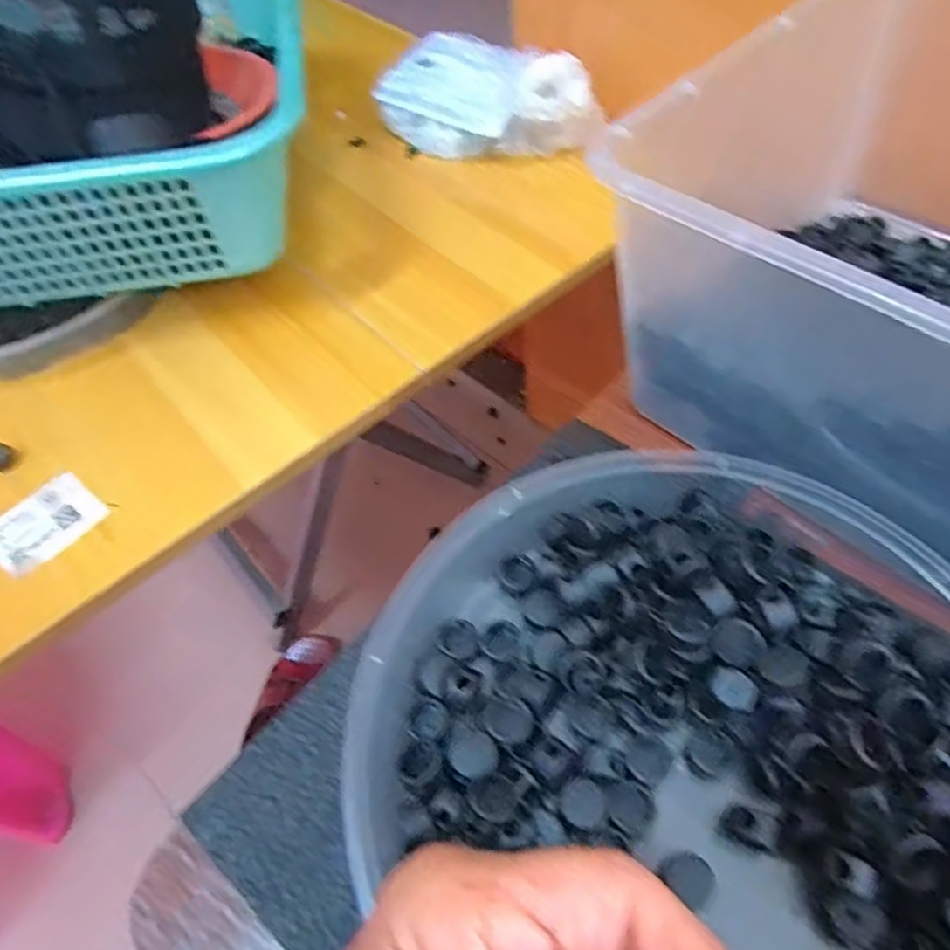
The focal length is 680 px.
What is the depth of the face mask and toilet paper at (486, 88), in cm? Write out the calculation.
Edges: (372, 95), (594, 95)
Actual span ~ 18.6 cm
Span in the image = 594 - 372 = 222 px
Distance from the camera = focal length * actual span / span in the image = 680 * 18.6 / 222 = 57.0 cm
